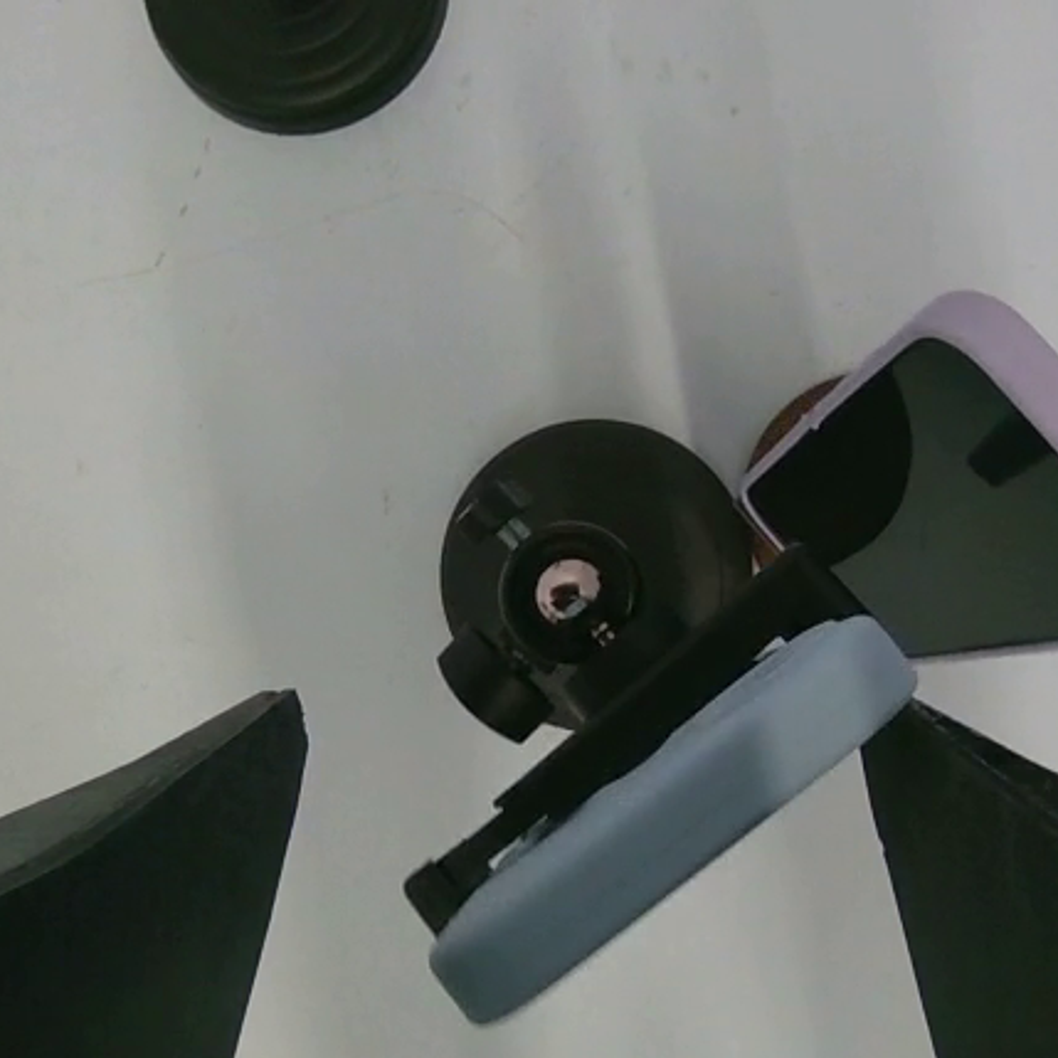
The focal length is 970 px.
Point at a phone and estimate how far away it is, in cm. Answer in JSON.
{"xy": [963, 482], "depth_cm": 19.4}
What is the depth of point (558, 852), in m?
0.12
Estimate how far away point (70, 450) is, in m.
0.38
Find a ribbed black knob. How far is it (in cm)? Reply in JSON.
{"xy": [294, 67], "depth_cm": 35.9}
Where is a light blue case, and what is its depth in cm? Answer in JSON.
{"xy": [810, 704], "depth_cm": 11.8}
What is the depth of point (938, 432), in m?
0.19
